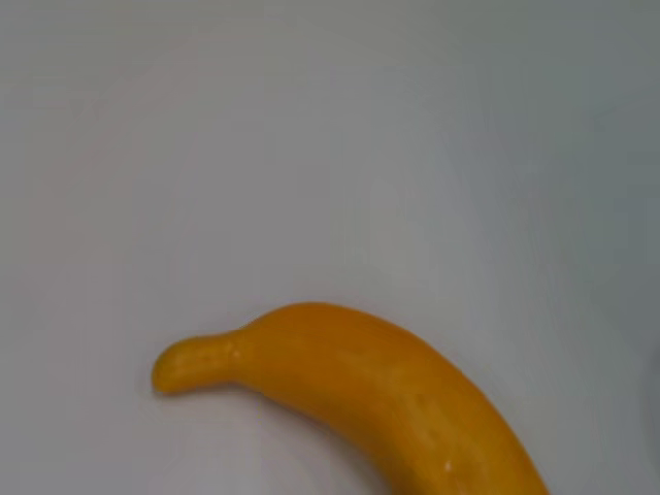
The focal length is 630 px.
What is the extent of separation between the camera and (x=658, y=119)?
0.950 feet

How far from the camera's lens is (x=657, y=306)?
24.1 cm

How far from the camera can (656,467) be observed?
211mm
